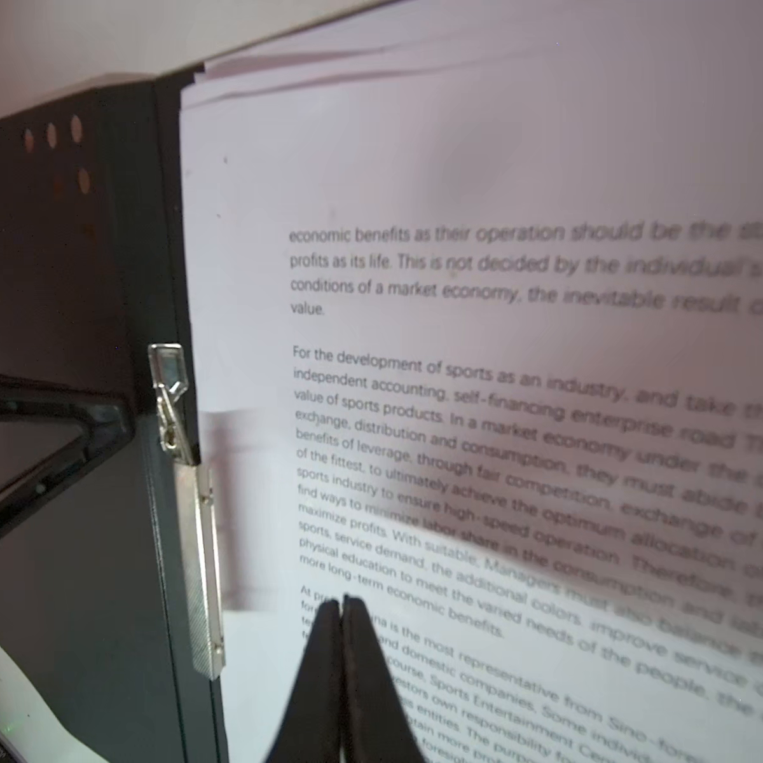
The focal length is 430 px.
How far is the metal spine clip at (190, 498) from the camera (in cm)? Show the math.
True size ≈ 12.4 cm
Edges: (167, 343), (218, 676)
Apparent size = sqrt((218 - 167)^2 + (676 - 343)^2) = 337 px
Depth = focal length * true size / apparent size = 430 * 12.4 / 337 = 15.8 cm
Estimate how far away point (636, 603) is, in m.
0.09
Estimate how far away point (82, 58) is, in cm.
13.8
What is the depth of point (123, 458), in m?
0.17
